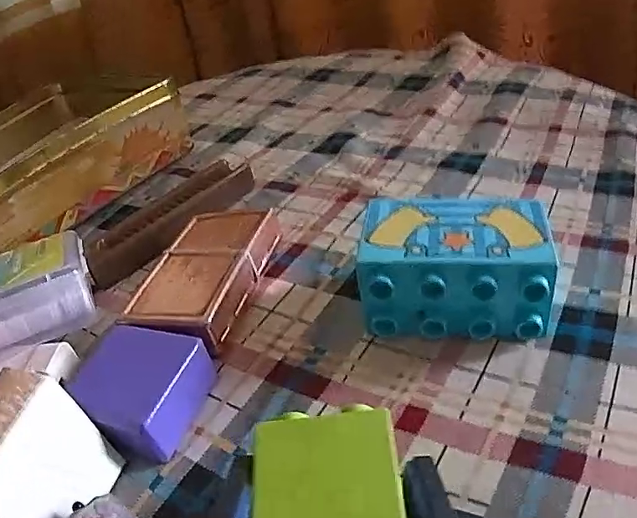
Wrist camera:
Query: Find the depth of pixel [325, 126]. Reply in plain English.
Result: From where the picture was taken, pixel [325, 126] is about 0.334 m away.
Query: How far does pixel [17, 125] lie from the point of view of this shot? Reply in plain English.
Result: Pixel [17, 125] lies at roughly 0.395 m from the camera.
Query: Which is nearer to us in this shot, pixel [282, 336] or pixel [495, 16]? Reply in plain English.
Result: For pixel [282, 336] versus pixel [495, 16], closer to the camera is pixel [282, 336].
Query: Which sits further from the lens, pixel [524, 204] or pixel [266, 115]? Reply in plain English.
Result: Seen from the camera, of pixel [266, 115] and pixel [524, 204] the further one is pixel [266, 115].
